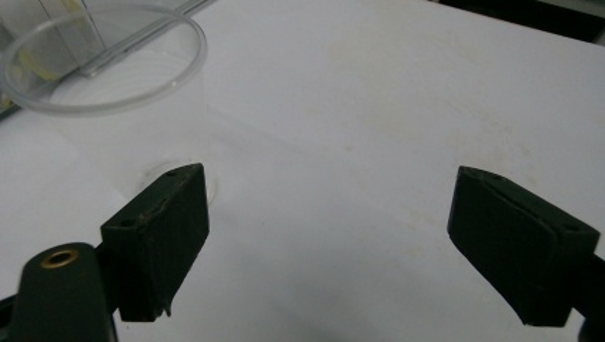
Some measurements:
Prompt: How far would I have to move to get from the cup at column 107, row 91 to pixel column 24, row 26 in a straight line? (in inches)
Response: 4.7 in

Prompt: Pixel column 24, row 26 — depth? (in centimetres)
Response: 20.2 cm

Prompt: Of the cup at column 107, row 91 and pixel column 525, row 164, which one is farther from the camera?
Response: pixel column 525, row 164

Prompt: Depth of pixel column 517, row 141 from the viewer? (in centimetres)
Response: 23.1 cm

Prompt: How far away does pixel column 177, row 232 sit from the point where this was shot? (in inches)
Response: 2.8 in

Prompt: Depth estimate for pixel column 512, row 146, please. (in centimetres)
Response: 22.8 cm

